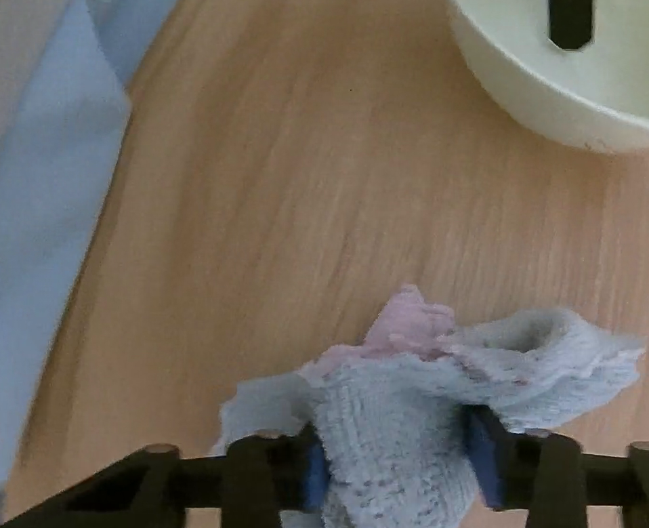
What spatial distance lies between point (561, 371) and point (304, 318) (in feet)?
0.319

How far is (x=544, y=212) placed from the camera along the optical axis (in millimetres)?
187

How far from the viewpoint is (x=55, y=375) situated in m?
0.204

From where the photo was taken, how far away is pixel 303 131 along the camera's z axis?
0.683 feet

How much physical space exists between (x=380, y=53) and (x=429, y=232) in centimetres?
8.9

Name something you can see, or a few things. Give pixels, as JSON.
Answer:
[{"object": "blue-pink terry cloth", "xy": [410, 428]}]

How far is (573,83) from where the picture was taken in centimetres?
17.8

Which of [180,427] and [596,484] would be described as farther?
[180,427]

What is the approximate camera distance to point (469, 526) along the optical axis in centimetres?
16.6

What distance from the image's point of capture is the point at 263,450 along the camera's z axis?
8.8 cm

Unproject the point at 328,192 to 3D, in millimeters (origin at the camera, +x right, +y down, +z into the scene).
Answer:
(1, -29, 201)

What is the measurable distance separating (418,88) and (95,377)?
0.622 feet

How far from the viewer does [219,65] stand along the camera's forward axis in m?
0.223

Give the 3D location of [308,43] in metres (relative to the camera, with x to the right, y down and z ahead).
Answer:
(-0.011, -0.104, 0.219)

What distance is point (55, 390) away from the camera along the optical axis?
0.203 meters

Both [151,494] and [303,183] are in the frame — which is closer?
[151,494]

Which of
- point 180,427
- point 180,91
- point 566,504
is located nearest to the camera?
point 566,504

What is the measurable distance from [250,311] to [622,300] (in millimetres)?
151
